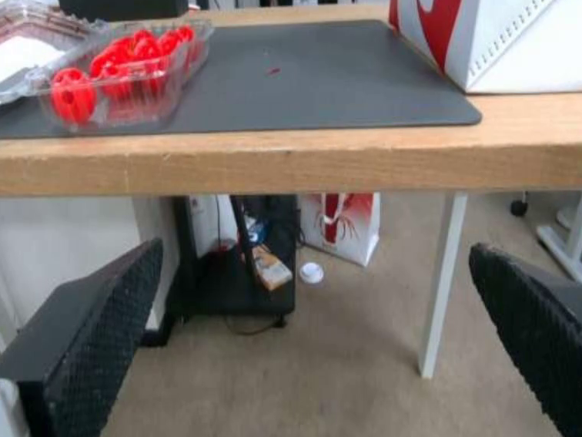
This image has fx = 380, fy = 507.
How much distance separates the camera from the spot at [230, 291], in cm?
approx. 124.4 cm
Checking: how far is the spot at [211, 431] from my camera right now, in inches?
approx. 38.6 in
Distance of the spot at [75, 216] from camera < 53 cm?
nope
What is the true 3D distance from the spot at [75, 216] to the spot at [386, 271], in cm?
approx. 106.6 cm
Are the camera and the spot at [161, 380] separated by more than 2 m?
nope
